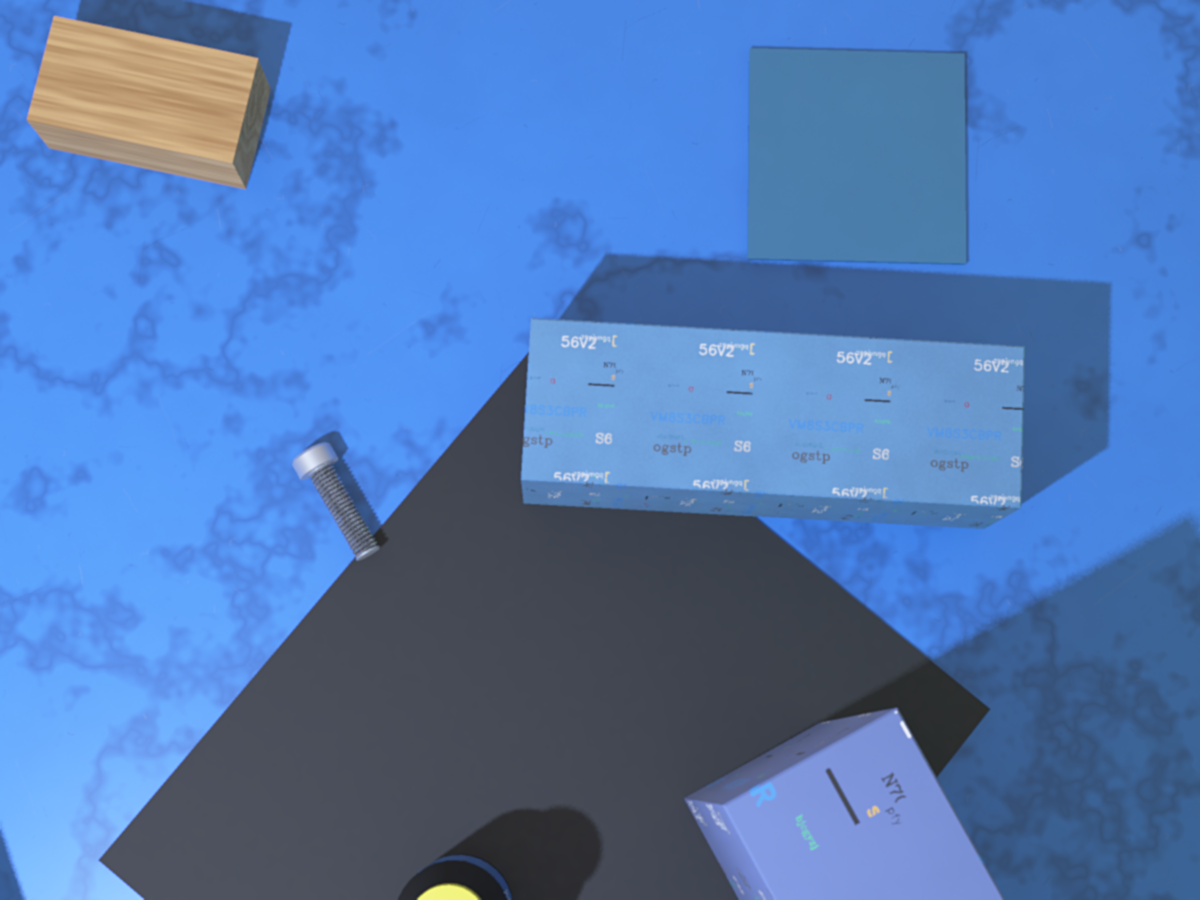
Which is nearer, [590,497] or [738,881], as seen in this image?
[738,881]

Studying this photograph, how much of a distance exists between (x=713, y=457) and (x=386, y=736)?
0.191m

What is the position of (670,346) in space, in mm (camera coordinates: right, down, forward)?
(29, -42, 850)

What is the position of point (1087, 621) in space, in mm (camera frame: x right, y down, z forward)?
(214, 75, 914)

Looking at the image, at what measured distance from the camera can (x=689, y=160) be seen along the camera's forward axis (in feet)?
3.090

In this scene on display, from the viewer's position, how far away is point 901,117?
0.944 m

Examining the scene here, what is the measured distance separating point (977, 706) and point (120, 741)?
14.61 inches

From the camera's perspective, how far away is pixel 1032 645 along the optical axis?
0.911m

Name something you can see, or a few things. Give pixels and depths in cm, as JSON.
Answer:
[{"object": "tile", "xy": [856, 157], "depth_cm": 94.1}, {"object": "box", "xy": [773, 424], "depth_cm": 84.6}]

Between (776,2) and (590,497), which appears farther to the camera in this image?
(776,2)

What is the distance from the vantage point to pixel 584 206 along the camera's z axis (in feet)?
3.076

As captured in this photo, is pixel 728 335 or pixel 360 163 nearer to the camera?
pixel 728 335

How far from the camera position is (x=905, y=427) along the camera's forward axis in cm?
84.7

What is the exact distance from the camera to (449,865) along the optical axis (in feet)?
2.669

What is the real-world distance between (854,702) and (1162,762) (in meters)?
0.137

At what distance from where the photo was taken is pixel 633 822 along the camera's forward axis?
89.4 centimetres

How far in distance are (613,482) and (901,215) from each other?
7.91 inches

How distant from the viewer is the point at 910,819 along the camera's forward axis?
2.270 feet
